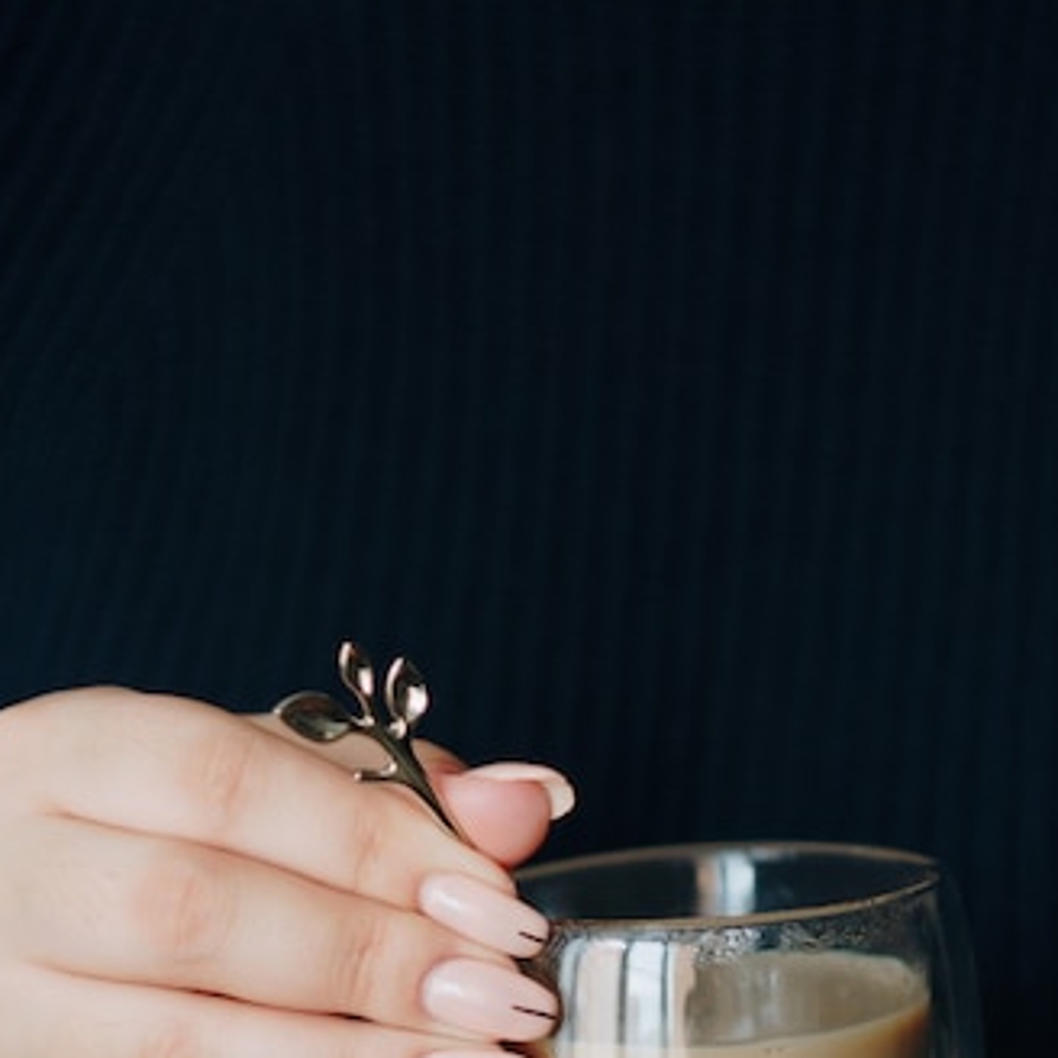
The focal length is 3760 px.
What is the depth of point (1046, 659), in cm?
77.5
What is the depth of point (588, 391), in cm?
79.1
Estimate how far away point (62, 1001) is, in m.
0.588
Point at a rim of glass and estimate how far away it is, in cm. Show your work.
Location: (743, 849)
Opposite edges: (520, 888), (943, 875)
Size in pixels = sqrt((943 - 520)^2 + (888 - 875)^2) = 423 px
Physical size: about 7.1 cm
Distance from the camera = focal length * physical size / size in pixels = 3760 * 7.1 / 423 = 63.1 cm
